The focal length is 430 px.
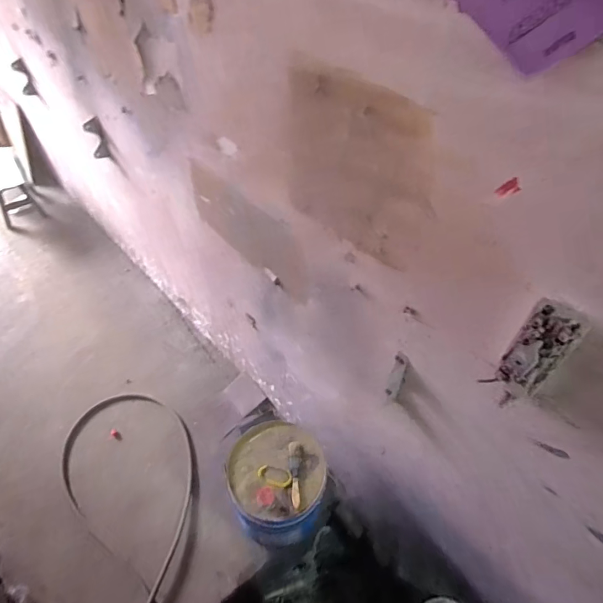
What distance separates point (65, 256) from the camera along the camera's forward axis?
2.181 meters

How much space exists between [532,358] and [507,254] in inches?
5.19

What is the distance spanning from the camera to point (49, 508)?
1438 mm

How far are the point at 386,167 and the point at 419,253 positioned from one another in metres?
0.137

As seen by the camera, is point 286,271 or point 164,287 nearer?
point 286,271

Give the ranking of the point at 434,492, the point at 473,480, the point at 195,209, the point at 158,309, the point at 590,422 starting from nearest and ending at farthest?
the point at 590,422
the point at 473,480
the point at 434,492
the point at 195,209
the point at 158,309

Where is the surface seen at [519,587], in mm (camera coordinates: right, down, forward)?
(507, 664, 997)

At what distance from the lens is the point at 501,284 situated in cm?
57.3

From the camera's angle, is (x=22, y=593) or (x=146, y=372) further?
(x=146, y=372)

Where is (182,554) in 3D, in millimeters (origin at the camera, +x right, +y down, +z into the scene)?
(-375, 797, 1351)

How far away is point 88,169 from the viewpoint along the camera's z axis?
191.4cm

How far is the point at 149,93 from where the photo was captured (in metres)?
1.052

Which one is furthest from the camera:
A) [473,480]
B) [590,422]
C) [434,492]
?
[434,492]

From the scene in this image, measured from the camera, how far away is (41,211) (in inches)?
98.79

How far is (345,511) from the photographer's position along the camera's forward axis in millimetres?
1483

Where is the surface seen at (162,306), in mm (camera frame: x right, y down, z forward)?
(-653, 25, 2012)

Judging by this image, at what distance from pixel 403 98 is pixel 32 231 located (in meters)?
2.541

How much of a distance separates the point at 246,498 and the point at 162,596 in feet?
1.540

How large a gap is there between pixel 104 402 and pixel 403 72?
164.2 cm

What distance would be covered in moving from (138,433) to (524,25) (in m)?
1.634

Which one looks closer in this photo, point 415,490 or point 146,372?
point 415,490

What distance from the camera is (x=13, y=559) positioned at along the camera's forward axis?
4.373ft

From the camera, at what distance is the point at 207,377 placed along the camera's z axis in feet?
5.753
